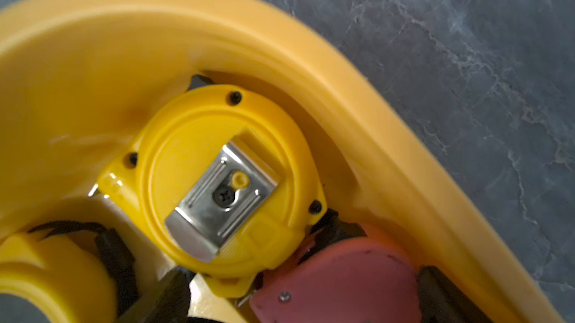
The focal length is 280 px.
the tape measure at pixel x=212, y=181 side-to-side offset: Left 26mm
